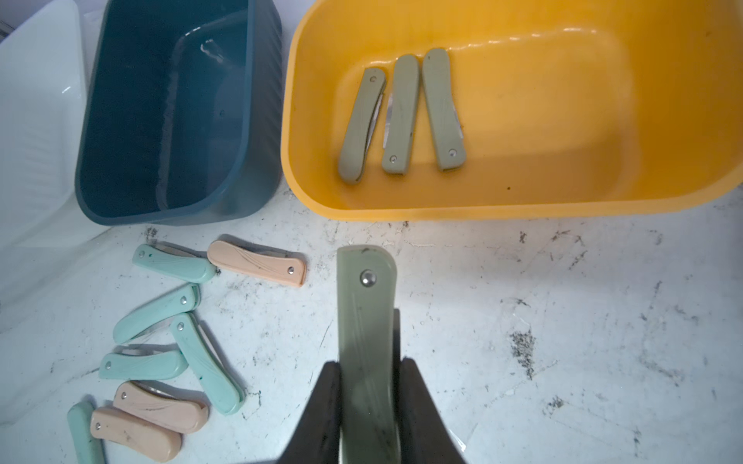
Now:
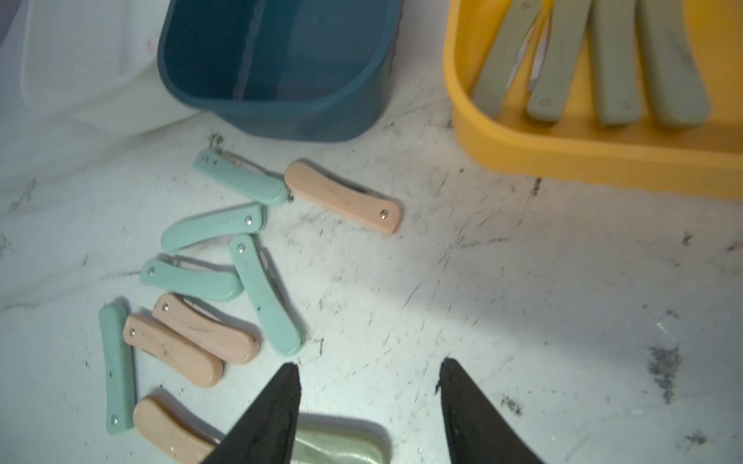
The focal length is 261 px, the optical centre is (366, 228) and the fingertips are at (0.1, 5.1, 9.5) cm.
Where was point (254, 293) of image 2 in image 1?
[196, 365]
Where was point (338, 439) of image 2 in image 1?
out of view
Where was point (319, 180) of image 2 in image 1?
[236, 252]
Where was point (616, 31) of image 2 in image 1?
[438, 92]
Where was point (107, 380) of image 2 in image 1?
out of view
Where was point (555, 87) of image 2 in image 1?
[399, 145]
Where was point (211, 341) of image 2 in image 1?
[165, 417]
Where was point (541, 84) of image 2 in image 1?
[389, 144]
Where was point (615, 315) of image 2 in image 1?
[481, 313]
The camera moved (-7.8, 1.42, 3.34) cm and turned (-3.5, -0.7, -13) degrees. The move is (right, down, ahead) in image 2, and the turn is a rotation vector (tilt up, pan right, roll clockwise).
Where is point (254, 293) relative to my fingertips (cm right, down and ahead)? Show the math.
Same point in image 1: (196, 365)
Lens distortion: small
With the camera's turn undone = (196, 365) rotated by (3.5, 0.7, 13) degrees = (181, 305)
Disparity in x = 181 - 254 = -73 px
Pixels from centre = 181 - 366 = -185 px
Depth = (focal length · move right - pixels from centre · move ahead) / disparity = (261 · (-7.8) - (-185) · 3.34) / (-73) = (-2035.8 - (-617.9)) / (-73) = -1417.9 / (-73) = 19.4 cm
Right of the camera ≈ -8.4 cm
Down from the camera ≈ 4.6 cm
From the fingertips = (right, down, depth) - fingertips = (-8.4, 4.6, 19.4) - (0.1, 5.1, 9.5) = (-8.5, -0.5, 9.9) cm
Between the fingers? no
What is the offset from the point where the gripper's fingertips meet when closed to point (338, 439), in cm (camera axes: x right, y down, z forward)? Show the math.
Same point in image 1: out of view, so can't triangulate
Depth ≈ 16.8 cm
Right of the camera ≈ -1.8 cm
Down from the camera ≈ 12.7 cm
From the fingertips = (right, down, depth) - fingertips = (-1.8, 12.7, 16.8) - (0.1, 5.1, 9.5) = (-1.9, 7.6, 7.3) cm
Between the fingers? no
